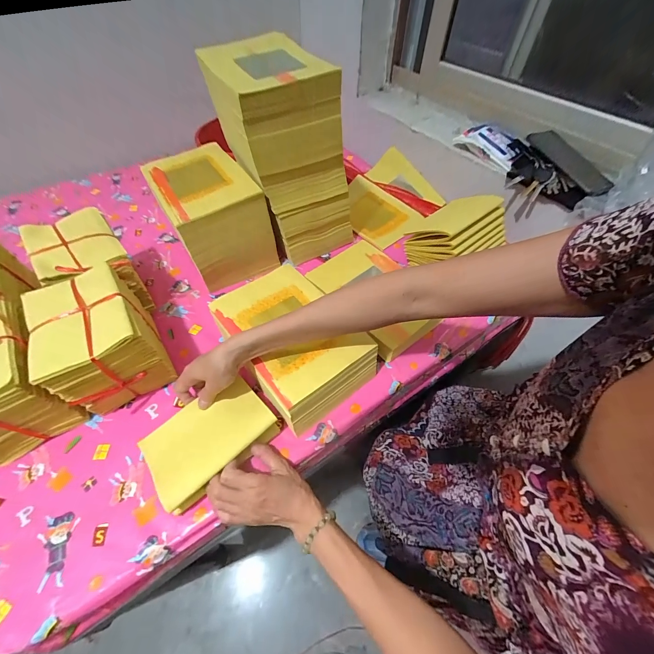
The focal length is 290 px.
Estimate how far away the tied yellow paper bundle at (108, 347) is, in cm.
46.0
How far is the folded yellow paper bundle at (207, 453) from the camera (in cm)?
40.9
